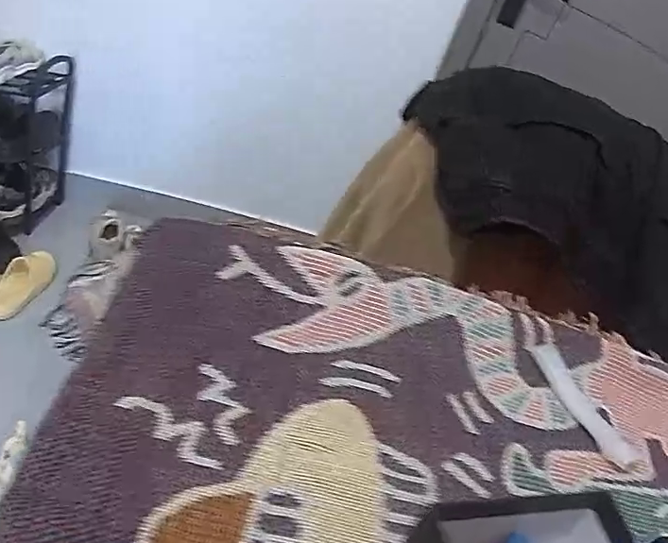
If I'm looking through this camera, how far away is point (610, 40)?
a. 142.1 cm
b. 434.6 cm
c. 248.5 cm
a
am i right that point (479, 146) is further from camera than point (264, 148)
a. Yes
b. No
b
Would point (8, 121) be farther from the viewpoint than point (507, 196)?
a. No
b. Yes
b
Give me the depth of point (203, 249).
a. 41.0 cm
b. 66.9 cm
a
